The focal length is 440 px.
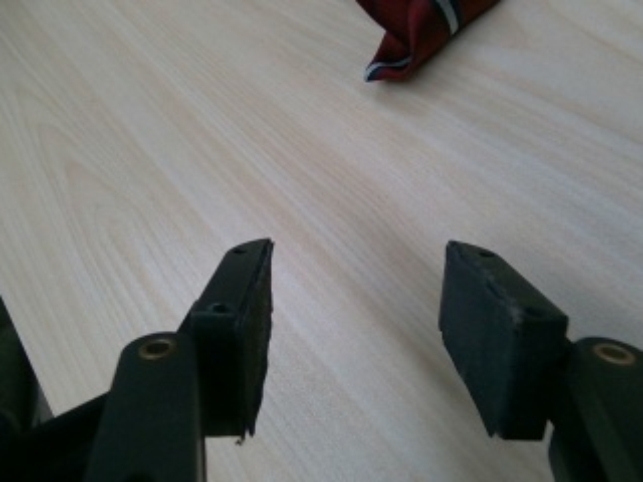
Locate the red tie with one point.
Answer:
[422, 31]

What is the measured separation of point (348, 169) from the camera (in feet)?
0.556

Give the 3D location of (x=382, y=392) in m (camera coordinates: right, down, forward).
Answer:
(0.020, 0.049, 0.142)

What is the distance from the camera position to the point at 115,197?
20.9 centimetres

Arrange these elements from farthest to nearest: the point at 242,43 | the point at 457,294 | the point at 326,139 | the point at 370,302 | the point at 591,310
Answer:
the point at 242,43
the point at 326,139
the point at 370,302
the point at 591,310
the point at 457,294

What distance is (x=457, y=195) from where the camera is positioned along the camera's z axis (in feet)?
0.497

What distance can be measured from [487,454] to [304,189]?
11.0 cm

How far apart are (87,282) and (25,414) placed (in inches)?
5.55

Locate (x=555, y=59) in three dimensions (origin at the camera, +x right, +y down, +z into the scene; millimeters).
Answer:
(82, -64, 153)

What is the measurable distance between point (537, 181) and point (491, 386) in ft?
0.294

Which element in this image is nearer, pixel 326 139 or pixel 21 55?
pixel 326 139

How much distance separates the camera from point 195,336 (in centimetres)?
7.1

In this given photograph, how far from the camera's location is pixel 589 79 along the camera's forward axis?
14.7 cm

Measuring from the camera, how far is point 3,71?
27.8 centimetres

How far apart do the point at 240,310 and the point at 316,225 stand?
0.319 feet

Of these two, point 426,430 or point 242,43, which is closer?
point 426,430

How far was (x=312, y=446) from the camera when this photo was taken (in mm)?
145

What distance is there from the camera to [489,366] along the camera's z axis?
0.255 ft
